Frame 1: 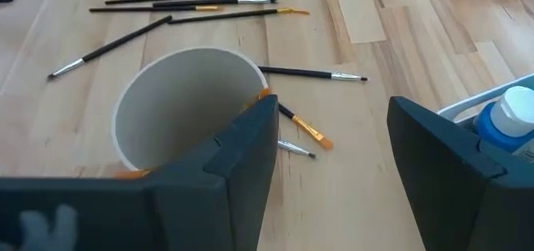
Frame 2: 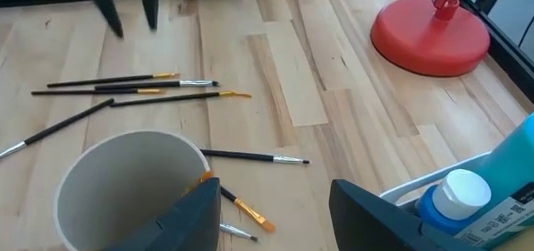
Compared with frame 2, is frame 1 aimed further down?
yes
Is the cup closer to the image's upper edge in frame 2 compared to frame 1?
no
